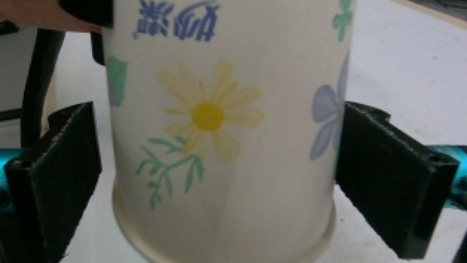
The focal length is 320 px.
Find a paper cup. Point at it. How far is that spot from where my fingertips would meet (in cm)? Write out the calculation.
Where the fingertips would meet: at (213, 158), depth ≈ 11.2 cm
Paper cup: at (226, 42), depth ≈ 6.6 cm
Ahead = object depth - fingertip depth = 6.6 - 11.2 = -4.6 cm
Right of the fingertips ≈ -0.1 cm
Down from the fingertips ≈ -2.6 cm
Straight-line distance = √(ahead² + right² + down²) = √((-4.6)² + (-0.1)² + (-2.6)²) = 5.3 cm
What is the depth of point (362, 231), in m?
0.20
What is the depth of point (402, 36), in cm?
40.6
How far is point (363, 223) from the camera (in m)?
0.20
